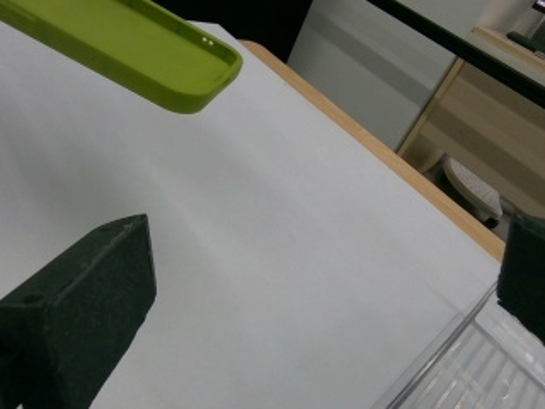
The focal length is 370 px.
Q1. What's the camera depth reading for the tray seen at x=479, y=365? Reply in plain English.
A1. Close to 27.0 centimetres.

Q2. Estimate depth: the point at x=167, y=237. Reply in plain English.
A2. Depth: 26.5 centimetres.

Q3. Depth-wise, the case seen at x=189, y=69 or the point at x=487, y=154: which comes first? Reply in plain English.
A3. The nearer one is the case seen at x=189, y=69.

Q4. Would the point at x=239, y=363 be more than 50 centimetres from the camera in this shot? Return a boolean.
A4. False

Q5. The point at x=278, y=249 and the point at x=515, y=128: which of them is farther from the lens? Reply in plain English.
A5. The point at x=515, y=128, I'd say.

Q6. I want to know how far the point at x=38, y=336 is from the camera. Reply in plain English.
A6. Its depth is about 5.8 centimetres.

